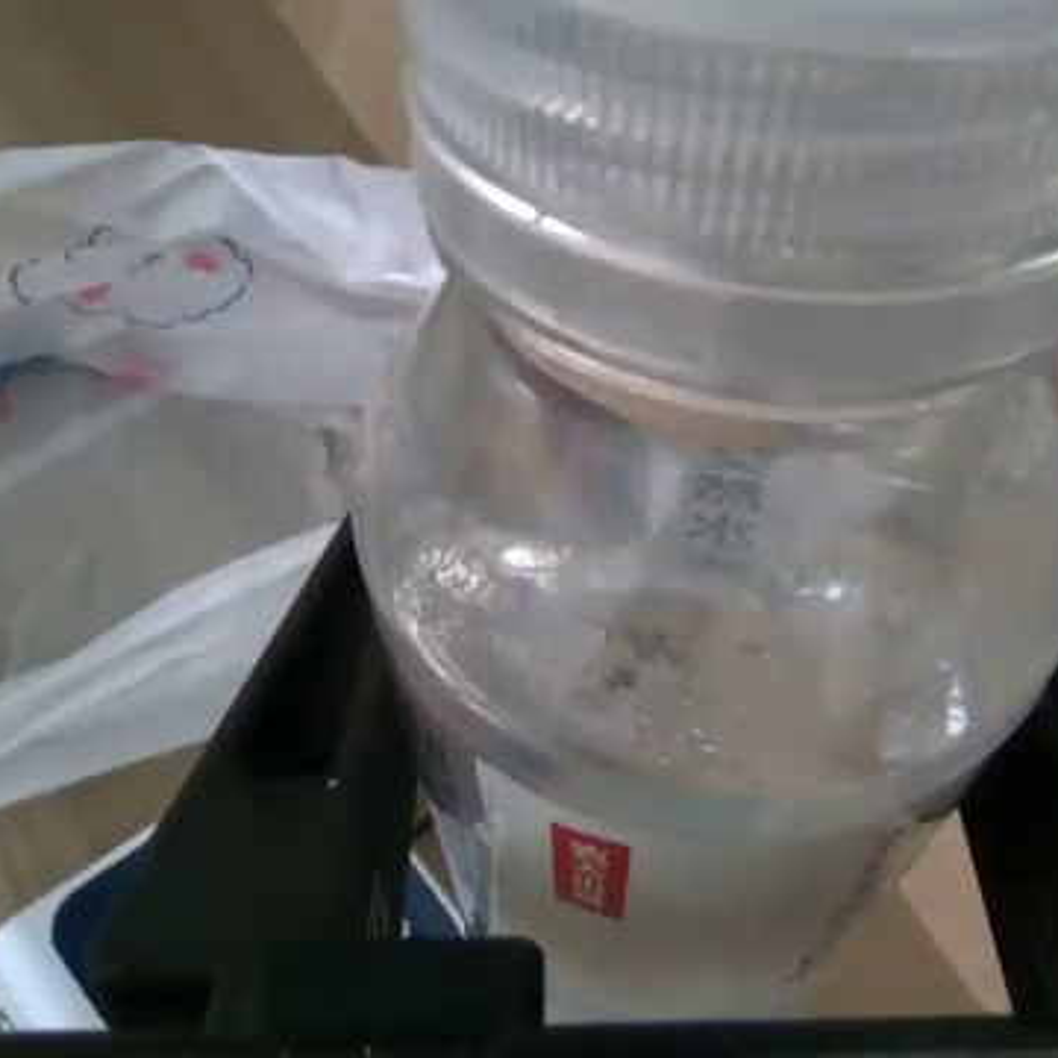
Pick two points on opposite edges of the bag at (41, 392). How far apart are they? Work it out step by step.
Real size: about 21.3 cm
Edges: (41, 151), (41, 792)
Apparent size = 792 - 151 = 641 px
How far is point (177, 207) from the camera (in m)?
0.344
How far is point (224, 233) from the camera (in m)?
0.350
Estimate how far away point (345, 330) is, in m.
0.377
